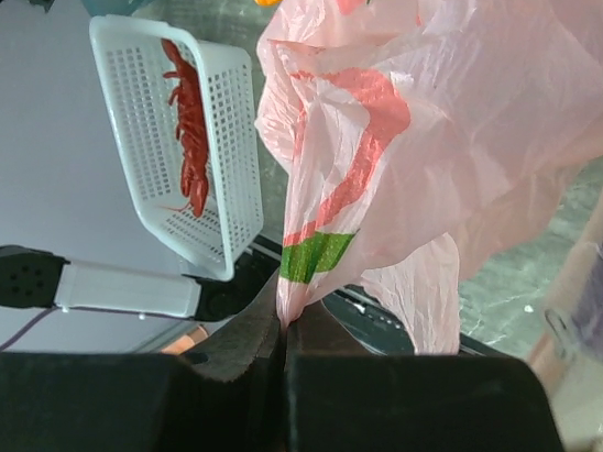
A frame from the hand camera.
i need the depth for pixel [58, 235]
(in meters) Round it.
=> 0.78m
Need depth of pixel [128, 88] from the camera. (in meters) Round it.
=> 0.66m
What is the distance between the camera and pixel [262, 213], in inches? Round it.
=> 27in
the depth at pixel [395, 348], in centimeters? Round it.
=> 60cm
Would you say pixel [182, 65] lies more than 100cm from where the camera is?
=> no
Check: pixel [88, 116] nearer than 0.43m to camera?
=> no
